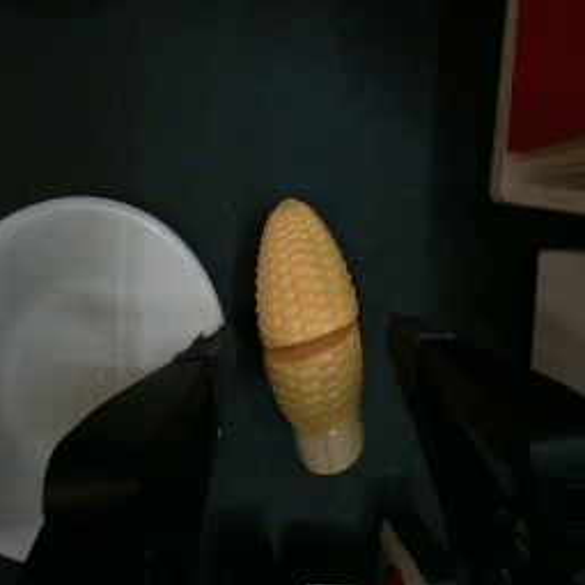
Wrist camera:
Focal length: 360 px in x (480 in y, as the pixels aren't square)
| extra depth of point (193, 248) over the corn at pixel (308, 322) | 2.2 centimeters |
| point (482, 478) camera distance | 10.6 centimeters |
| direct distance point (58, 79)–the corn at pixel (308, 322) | 11.3 centimeters |
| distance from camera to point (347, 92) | 16.0 centimeters |
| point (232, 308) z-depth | 15.2 centimeters |
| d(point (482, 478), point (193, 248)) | 11.8 centimeters |
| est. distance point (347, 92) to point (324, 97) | 1.1 centimeters |
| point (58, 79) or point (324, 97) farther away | point (324, 97) |
